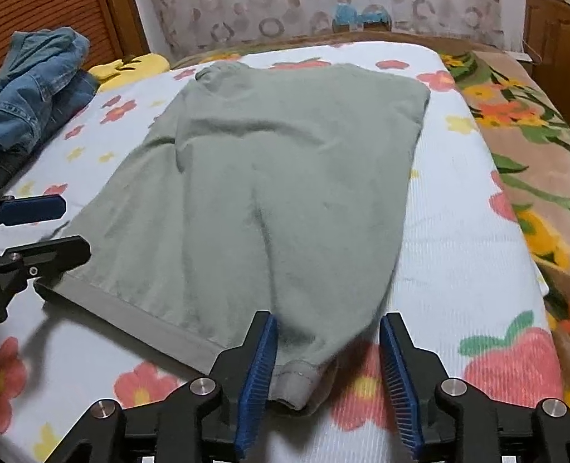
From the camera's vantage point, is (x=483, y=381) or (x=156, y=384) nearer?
(x=483, y=381)

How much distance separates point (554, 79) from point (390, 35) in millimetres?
927

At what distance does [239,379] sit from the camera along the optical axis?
0.272 feet

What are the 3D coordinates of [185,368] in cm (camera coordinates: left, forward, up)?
(4.3, 13.3, -5.7)

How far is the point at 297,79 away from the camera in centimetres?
27.8

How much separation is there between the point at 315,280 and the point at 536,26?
2.127m

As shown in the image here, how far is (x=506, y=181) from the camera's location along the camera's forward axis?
0.517m

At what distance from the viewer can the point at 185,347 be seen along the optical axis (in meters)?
0.133

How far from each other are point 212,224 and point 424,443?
143mm

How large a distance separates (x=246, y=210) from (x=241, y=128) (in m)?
0.080

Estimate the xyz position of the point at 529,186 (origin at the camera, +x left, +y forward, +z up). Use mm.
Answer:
(-428, 496, 82)

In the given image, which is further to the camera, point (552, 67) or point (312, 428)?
point (552, 67)

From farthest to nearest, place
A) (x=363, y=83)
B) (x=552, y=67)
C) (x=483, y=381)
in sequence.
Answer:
(x=552, y=67)
(x=363, y=83)
(x=483, y=381)

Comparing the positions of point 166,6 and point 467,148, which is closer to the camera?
point 467,148

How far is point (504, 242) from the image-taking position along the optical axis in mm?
140

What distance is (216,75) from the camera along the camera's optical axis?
0.290 metres

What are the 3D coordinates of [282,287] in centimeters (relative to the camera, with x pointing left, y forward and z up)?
(0.1, 13.9, -2.2)

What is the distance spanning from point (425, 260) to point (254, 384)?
9.8 cm

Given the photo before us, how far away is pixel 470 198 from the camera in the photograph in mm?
164

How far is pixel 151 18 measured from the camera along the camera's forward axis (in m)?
1.884

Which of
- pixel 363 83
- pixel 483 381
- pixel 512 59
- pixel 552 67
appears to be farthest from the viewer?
pixel 552 67

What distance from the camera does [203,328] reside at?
0.141 m

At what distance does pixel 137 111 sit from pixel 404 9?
186.1 cm
